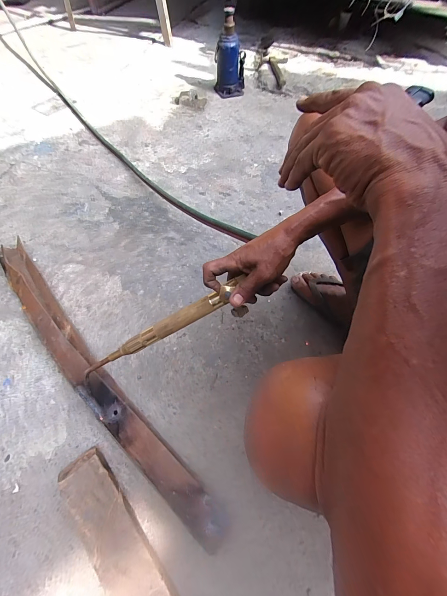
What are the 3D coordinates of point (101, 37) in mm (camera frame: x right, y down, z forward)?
(-721, -1546, 1507)

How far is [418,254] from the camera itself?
15.7 cm

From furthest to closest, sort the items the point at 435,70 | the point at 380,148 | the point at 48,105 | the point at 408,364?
the point at 435,70, the point at 48,105, the point at 380,148, the point at 408,364

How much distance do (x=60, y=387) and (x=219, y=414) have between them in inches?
12.72

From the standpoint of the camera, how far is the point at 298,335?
638 millimetres

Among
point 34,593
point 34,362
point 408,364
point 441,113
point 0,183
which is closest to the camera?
point 408,364

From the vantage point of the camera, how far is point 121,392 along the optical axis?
1.815 feet

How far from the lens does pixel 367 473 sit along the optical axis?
5.68 inches

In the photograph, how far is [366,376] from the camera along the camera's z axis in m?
0.155

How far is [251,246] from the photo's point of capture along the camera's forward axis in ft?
1.280

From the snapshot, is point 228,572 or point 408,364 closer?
point 408,364

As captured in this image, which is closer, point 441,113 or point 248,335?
point 248,335

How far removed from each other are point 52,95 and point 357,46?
153.5 cm

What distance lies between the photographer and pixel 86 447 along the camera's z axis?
1.673 ft

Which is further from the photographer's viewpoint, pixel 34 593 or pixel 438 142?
pixel 34 593

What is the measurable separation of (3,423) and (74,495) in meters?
0.209

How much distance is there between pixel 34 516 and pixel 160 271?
20.10 inches

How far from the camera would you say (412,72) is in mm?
1409

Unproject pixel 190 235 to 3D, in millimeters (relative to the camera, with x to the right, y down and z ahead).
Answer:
(-96, -182, 768)

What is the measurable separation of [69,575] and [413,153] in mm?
662

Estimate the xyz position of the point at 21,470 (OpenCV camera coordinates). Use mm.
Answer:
(-352, 295, 485)

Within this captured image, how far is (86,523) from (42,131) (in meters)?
1.200

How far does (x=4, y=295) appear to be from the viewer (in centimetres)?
64.2
